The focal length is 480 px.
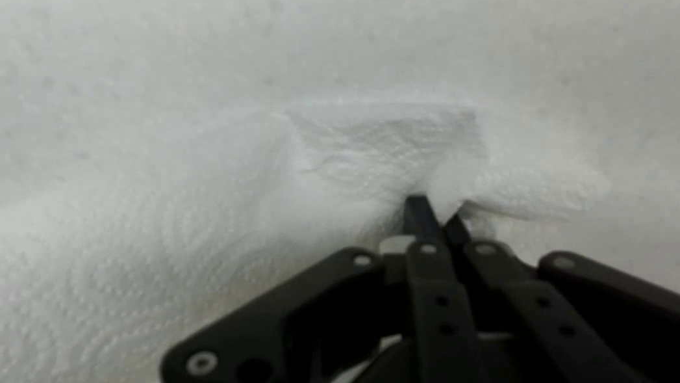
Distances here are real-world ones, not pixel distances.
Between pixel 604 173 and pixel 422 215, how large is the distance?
6.9 cm

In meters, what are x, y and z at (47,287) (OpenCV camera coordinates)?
(-0.086, 0.028, 0.142)

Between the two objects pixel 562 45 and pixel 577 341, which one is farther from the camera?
pixel 562 45

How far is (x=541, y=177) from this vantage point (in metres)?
0.16

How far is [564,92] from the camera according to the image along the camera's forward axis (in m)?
0.15

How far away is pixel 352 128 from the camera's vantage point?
6.01 inches

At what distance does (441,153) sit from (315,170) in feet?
0.14

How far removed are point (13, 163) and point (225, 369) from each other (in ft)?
0.45

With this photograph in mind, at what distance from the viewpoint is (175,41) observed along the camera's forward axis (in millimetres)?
152

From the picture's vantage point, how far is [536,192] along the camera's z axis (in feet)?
0.52

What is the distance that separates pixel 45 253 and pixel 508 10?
0.517 ft

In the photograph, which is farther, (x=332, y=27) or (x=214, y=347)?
(x=332, y=27)

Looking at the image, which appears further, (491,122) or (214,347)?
(491,122)

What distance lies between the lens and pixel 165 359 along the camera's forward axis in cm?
8.8

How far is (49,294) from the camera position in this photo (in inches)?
5.59

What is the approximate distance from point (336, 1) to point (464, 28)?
41 mm

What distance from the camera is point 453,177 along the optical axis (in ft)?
0.51

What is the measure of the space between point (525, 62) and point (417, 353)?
0.11 meters

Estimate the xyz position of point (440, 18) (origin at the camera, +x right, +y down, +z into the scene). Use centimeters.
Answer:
(3.1, -5.4, 14.6)

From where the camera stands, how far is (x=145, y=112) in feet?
0.53

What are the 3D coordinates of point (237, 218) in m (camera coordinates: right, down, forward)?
(-0.032, 0.008, 0.152)
